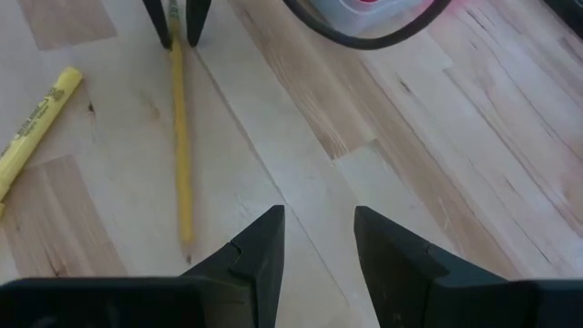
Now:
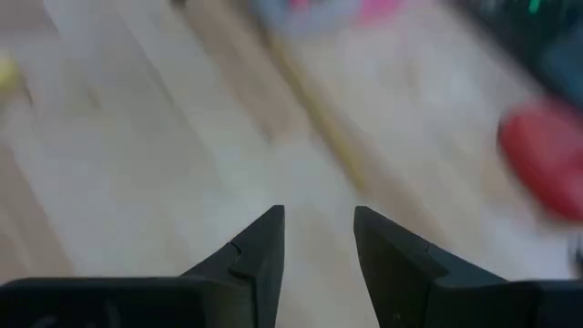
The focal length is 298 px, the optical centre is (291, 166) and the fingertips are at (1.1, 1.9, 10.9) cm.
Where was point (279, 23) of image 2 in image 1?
[343, 19]
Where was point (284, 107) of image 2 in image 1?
[345, 112]
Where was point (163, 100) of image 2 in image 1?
[224, 114]
